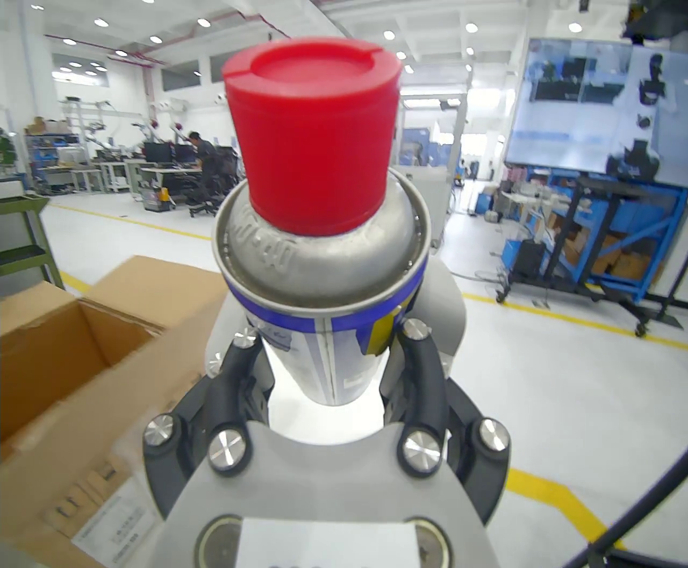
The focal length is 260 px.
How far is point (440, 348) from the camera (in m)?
0.090
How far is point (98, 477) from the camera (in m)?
0.201
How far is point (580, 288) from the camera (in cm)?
201.5
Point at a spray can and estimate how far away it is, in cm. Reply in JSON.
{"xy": [321, 247], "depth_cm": 5.8}
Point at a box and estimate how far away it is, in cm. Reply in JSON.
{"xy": [77, 505], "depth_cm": 18.5}
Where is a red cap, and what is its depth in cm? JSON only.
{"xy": [314, 105], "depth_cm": 4.0}
